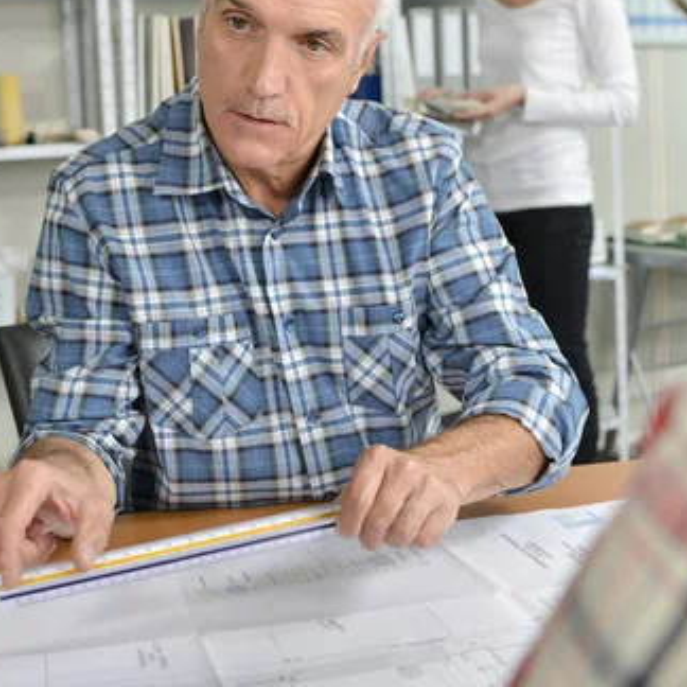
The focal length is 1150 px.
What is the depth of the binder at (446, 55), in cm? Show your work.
Endpoints: (452, 5), (456, 87)
Actual span ≈ 22.6 cm
Span in pixels = √((456 - 452)² + (87 - 5)²) = 82 px
Distance from the camera = focal length × actual span / span in pixels = 1150 × 22.6 / 82 = 317.0 cm
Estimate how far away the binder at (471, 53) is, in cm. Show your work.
Endpoints: (469, 6), (470, 89)
Actual span ≈ 23.2 cm
Span in pixels = √((470 - 469)² + (89 - 6)²) = 83 px
Distance from the camera = focal length × actual span / span in pixels = 1150 × 23.2 / 83 = 321.4 cm
